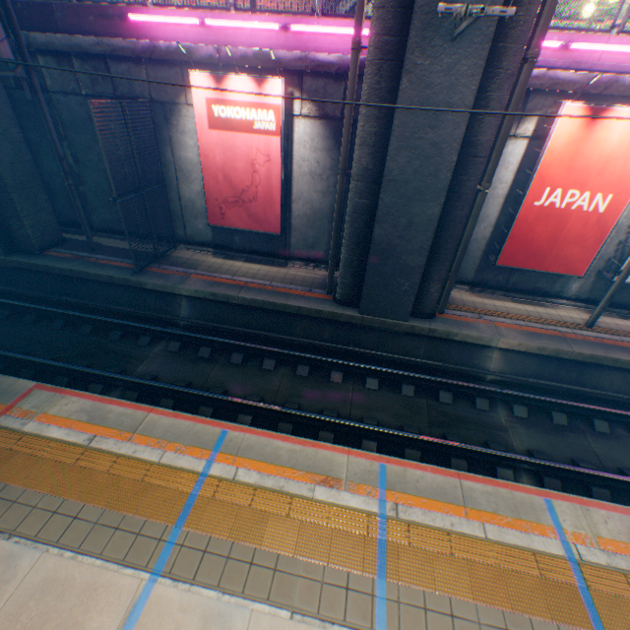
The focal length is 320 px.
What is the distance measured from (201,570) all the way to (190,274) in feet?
28.7

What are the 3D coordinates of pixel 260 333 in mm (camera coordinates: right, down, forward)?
(-1768, 589, 10195)

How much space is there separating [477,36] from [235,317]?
8.97m

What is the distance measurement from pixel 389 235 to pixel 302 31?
6104mm

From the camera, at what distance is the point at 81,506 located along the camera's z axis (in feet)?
16.0

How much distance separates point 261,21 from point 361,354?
9858 mm

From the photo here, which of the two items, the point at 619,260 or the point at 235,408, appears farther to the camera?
the point at 619,260

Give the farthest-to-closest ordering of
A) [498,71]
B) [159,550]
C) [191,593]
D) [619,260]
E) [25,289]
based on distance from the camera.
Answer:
[25,289] > [619,260] > [498,71] > [159,550] > [191,593]

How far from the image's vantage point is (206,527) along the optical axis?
187 inches

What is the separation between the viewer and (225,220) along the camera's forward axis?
433 inches

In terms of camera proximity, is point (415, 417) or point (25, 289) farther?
point (25, 289)

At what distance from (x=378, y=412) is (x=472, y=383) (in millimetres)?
3073

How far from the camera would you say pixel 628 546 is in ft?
16.3

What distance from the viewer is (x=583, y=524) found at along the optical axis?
204 inches

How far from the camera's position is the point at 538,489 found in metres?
5.60

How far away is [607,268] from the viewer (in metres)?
10.2

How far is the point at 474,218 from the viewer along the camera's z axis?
826cm

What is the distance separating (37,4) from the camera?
932 cm

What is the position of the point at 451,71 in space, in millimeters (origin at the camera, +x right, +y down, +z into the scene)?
(2663, -4758, 6152)

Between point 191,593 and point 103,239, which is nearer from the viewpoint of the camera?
point 191,593

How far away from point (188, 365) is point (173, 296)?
2.82m

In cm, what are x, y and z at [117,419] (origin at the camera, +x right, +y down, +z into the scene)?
(-385, 205, 615)

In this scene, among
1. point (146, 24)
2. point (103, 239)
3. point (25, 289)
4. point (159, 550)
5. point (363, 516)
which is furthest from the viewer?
point (103, 239)
